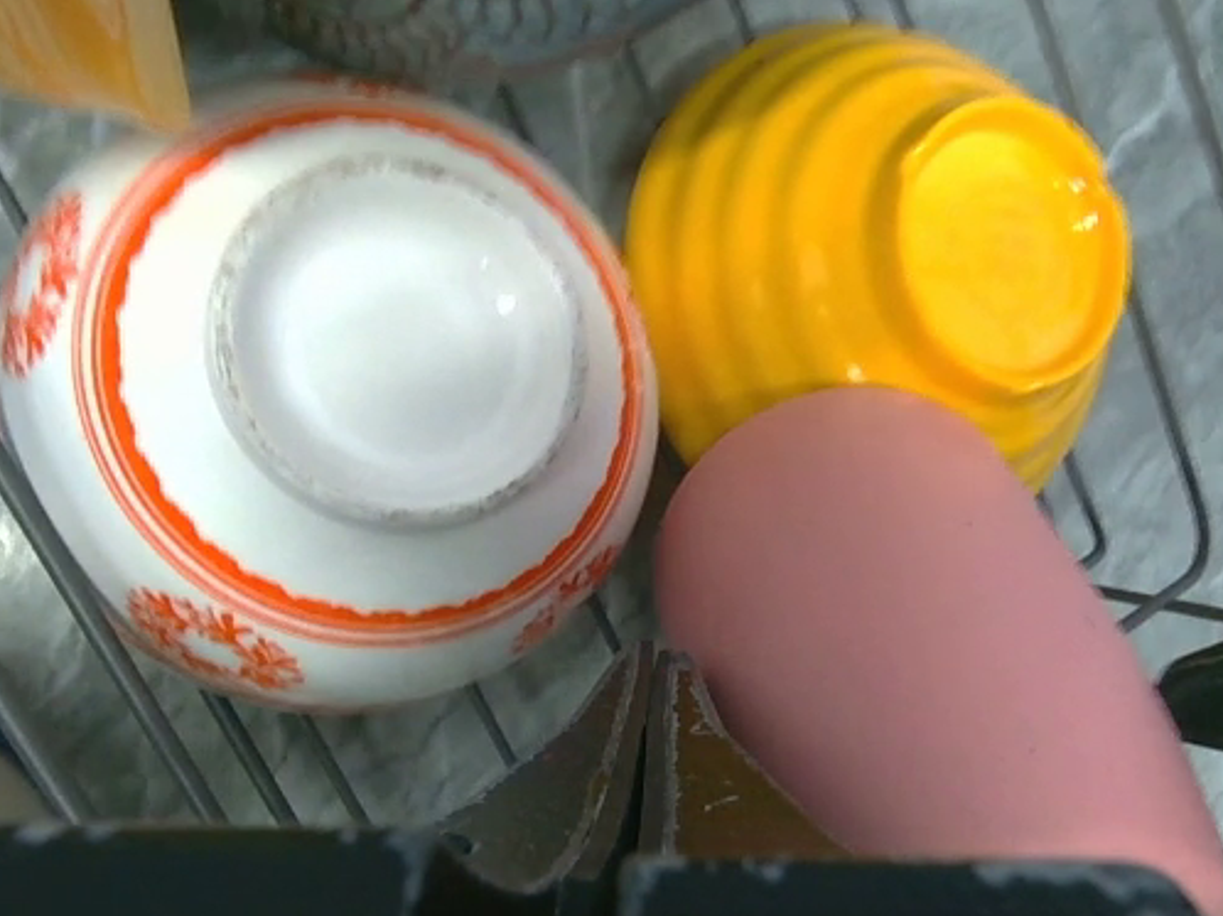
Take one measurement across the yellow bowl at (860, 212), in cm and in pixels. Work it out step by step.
True size ≈ 10.2 cm
Opposite edges: (630, 231), (1127, 270)
Size in the image = √((1127 - 630)² + (270 - 231)²) = 499 px
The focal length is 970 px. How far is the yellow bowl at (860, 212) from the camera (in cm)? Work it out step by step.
Depth = focal length · true size / size in the image = 970 · 10.2 / 499 = 19.8 cm
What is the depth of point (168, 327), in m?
0.12
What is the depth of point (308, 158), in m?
0.13
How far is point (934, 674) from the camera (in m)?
0.12
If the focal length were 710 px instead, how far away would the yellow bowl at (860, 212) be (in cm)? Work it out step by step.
Depth = focal length · true size / size in the image = 710 · 10.2 / 499 = 14.5 cm
